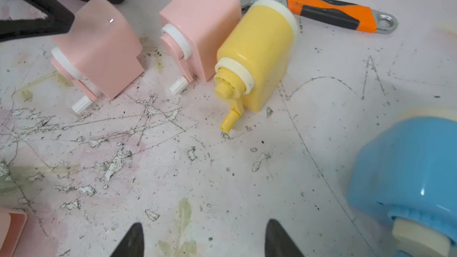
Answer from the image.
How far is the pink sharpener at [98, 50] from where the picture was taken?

Approximately 9.0 inches

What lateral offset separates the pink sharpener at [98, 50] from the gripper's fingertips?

Left: 3.8 inches

